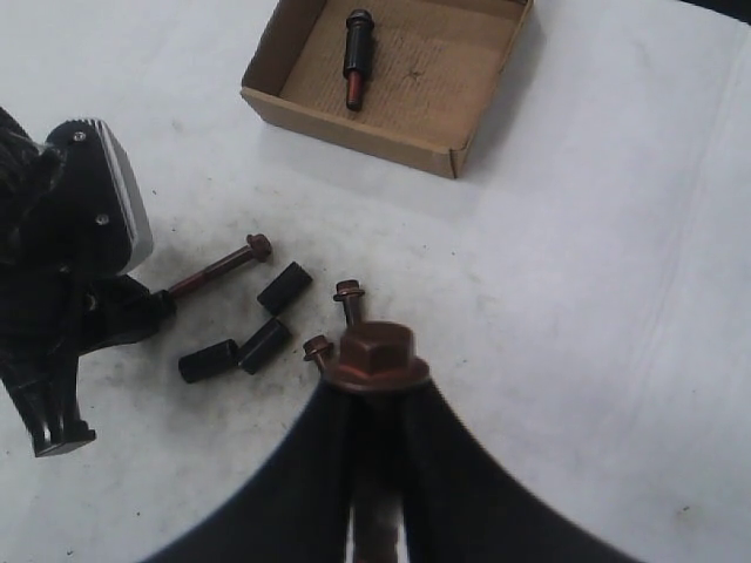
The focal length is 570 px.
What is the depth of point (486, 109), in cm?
36.6
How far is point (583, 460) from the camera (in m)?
0.310
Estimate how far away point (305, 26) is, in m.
0.425
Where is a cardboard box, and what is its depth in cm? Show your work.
Pixel: (353, 130)
Edge pixels: (267, 22), (493, 90)
Span in pixels = √((493 − 267)² + (90 − 22)²) = 236 px
True span ≈ 16.1 cm
Depth = focal length × true span ÷ span in pixels = 570 × 16.1 ÷ 236 = 38.9 cm
